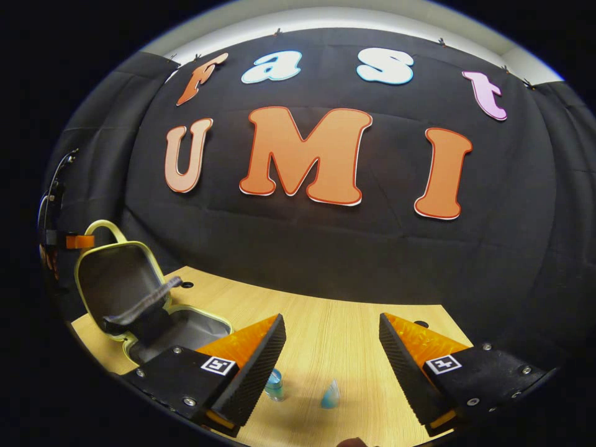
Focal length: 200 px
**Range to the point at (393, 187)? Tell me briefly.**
Measured from the camera, the point at (393, 187) is 0.477 m away.

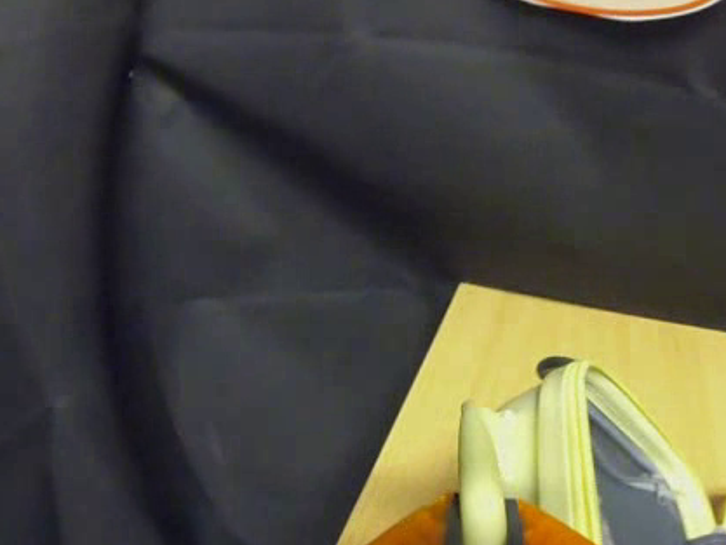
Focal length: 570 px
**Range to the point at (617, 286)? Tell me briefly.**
Measured from the camera, the point at (617, 286) is 0.566 m away.

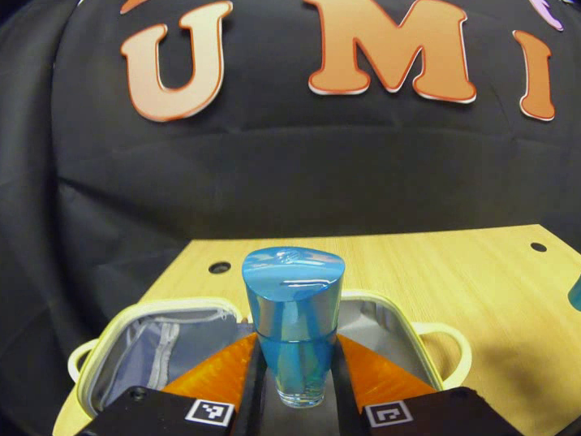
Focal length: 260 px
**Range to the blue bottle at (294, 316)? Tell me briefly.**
Measured from the camera, the blue bottle at (294, 316) is 0.091 m away.

